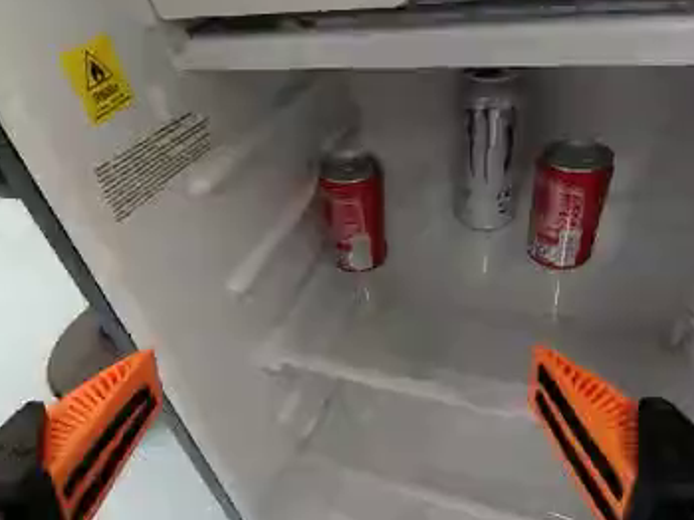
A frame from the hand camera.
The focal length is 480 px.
Depth estimate for the small red can seen at column 574, row 169, please.
a: 14.6 inches
b: 62.3 inches
c: 7.1 inches
d: 30.2 inches
=> a
How far does the small red can seen at column 574, row 169 extend at its longest?
a: 2.2 inches
b: 1.2 inches
c: 4.3 inches
=> c
